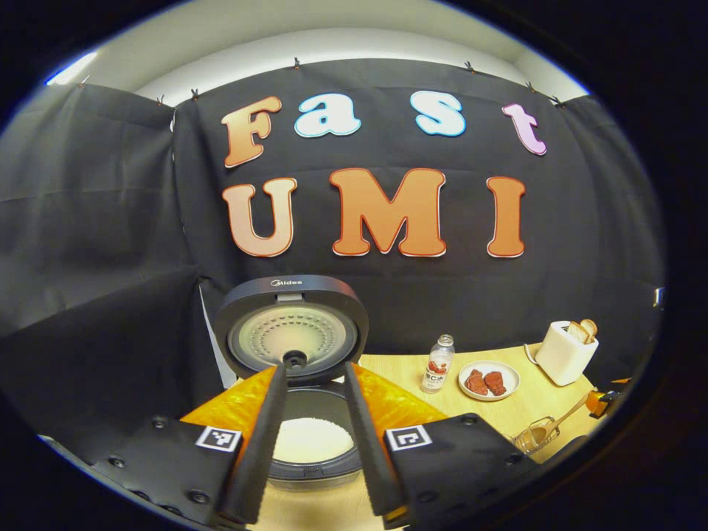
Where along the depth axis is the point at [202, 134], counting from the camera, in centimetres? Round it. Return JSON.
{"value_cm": 73}
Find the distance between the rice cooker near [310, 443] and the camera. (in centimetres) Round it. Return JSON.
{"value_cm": 33}
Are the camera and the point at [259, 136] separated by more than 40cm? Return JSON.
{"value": true}
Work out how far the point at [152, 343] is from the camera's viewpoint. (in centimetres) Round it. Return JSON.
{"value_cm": 60}
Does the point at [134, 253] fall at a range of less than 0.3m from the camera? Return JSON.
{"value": false}
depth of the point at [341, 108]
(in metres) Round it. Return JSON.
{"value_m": 0.63}
